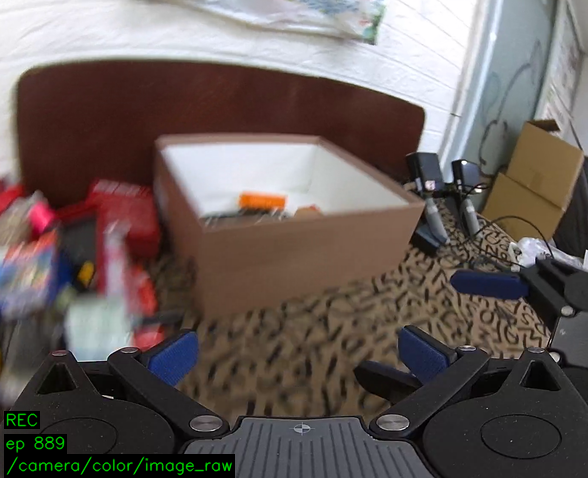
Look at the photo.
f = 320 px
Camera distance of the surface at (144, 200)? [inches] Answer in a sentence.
I'd estimate 16.1 inches.
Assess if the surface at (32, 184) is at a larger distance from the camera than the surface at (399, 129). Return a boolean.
false
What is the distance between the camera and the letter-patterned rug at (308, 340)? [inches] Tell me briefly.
12.3 inches or so.
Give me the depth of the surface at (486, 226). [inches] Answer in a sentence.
It's 27.3 inches away.
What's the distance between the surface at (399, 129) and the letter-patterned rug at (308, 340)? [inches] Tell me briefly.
approx 22.4 inches
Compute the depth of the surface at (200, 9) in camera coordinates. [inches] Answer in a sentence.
I'd say 14.2 inches.
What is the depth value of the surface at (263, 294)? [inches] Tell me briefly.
About 12.9 inches from the camera.
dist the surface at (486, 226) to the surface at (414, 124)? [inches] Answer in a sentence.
I get 12.2 inches.
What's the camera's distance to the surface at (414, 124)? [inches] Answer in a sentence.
I'd estimate 27.7 inches.
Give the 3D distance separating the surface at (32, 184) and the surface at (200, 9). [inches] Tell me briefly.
Somewhere around 13.7 inches.
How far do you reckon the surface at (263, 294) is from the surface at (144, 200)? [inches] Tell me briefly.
Somewhere around 8.8 inches.
